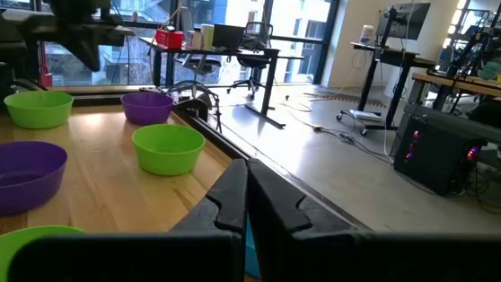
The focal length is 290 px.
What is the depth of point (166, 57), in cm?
315.5
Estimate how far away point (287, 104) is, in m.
4.202
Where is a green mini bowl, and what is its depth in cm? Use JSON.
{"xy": [168, 144], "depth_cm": 52.6}
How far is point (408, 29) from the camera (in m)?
3.098
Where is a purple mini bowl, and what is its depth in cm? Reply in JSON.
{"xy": [6, 175], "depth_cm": 38.8}
